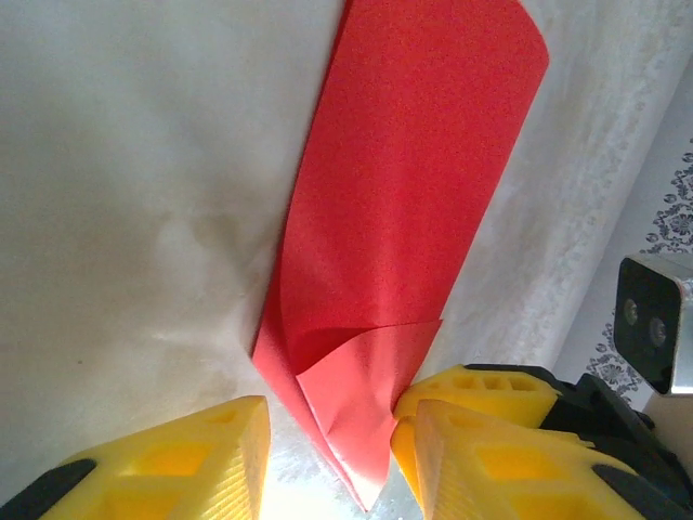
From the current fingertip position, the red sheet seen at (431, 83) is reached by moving 2.3 cm to the right, 6.6 cm up and 4.9 cm forward.
